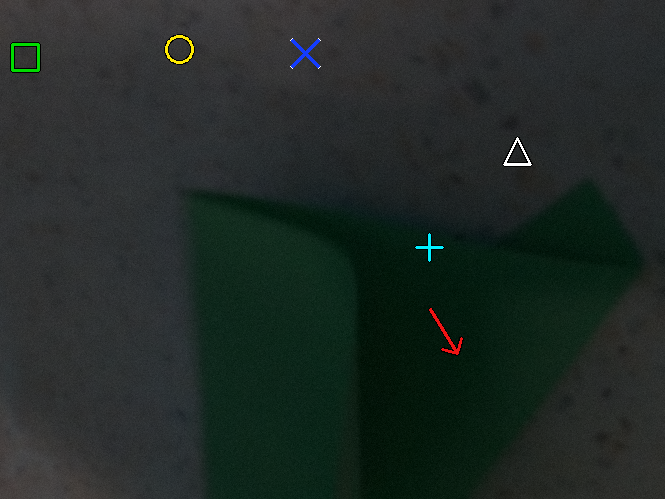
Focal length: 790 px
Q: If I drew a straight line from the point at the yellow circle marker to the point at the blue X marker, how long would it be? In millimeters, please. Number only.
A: 40
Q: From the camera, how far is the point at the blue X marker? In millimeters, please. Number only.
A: 156
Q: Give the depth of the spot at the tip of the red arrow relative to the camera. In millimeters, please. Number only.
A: 140
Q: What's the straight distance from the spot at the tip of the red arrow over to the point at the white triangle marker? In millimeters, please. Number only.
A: 36
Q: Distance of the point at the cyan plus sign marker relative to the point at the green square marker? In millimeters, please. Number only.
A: 154
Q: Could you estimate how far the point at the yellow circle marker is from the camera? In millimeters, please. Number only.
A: 181
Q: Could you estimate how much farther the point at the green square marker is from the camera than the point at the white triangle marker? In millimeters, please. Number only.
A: 101
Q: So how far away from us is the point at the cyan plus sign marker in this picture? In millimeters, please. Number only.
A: 137
